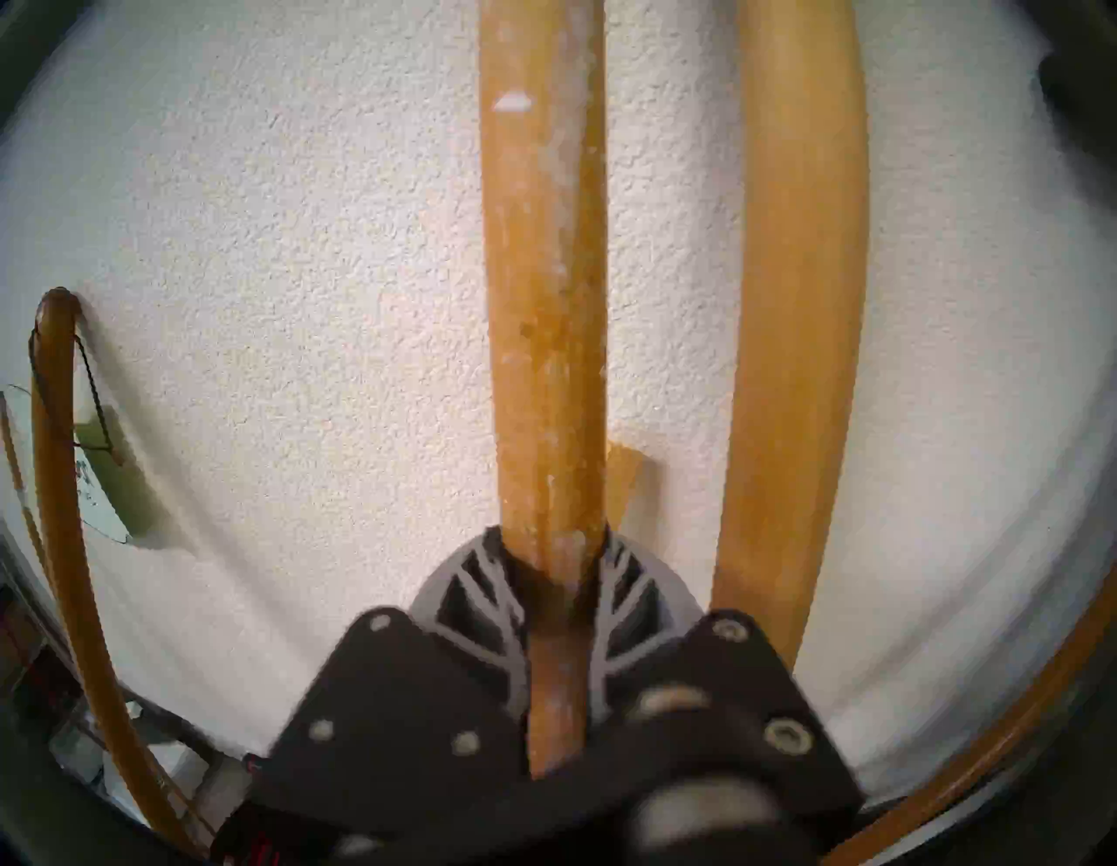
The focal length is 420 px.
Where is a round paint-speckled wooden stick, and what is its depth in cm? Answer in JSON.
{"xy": [541, 46], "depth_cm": 6.2}
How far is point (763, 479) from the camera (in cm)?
10.7
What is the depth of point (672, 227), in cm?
15.7
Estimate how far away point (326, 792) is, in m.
0.041
